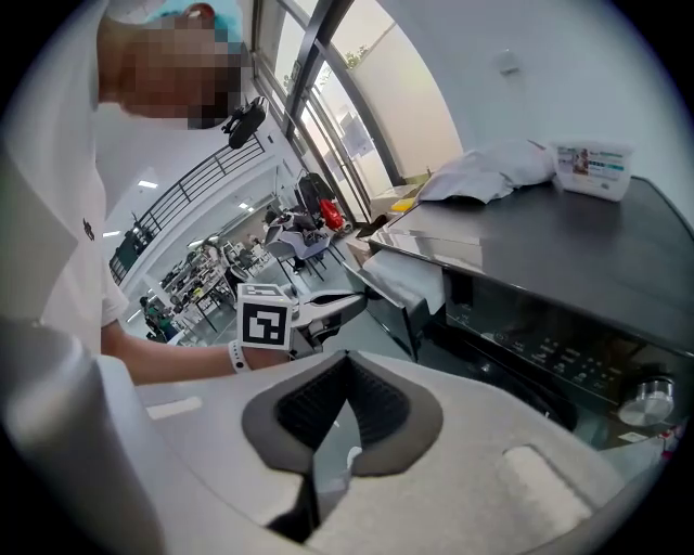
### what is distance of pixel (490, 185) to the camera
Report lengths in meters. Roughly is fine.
Roughly 0.22 m from the viewpoint.

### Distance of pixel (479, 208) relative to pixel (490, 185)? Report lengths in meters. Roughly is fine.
Roughly 0.05 m in a straight line.

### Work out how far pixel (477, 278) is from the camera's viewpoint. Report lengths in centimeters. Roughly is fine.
About 15 cm.

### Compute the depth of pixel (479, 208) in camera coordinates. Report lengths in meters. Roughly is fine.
I'd estimate 0.24 m.

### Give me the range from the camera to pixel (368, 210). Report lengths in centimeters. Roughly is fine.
Roughly 243 cm.

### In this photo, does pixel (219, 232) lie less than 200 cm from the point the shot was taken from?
No.

